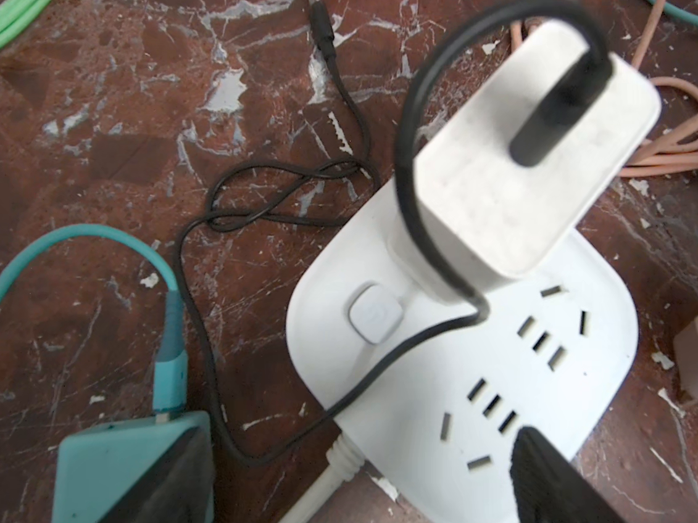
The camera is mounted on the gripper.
Q1. Sweeping a sheet leftward across the whole view, which ends up covered first: the white plug at pixel (478, 193) or the teal plug at pixel (119, 462)?
a) the teal plug
b) the white plug
A1. b

Q2. Suppose scene points in front of the lens get negative z values. Which object's z is the minimum of the two, the teal plug at pixel (119, 462) or the white plug at pixel (478, 193)?
a) the teal plug
b) the white plug
A2. a

Q3. Which way would a fan aimed from the teal plug at pixel (119, 462) at the white plug at pixel (478, 193) push the air, left or right as seen by the camera?
a) left
b) right
A3. b

Q4. Scanning this photo from bottom to top, which of the teal plug at pixel (119, 462) or the white plug at pixel (478, 193) do you reach last?
a) the white plug
b) the teal plug
A4. a

